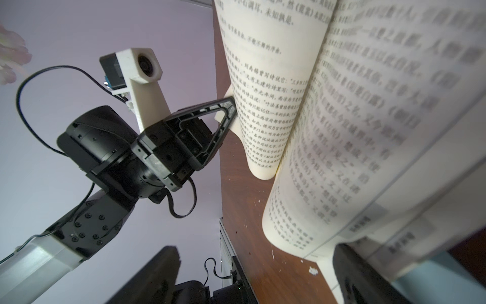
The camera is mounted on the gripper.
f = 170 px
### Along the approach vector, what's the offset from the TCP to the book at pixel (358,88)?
1.2 centimeters

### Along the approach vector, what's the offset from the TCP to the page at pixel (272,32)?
5.1 centimeters

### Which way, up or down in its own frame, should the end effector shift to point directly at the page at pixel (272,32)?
up

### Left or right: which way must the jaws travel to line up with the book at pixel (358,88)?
right

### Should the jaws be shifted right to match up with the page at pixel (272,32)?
yes

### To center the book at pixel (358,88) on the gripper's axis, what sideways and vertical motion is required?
4.5 centimeters right; 7.9 centimeters up

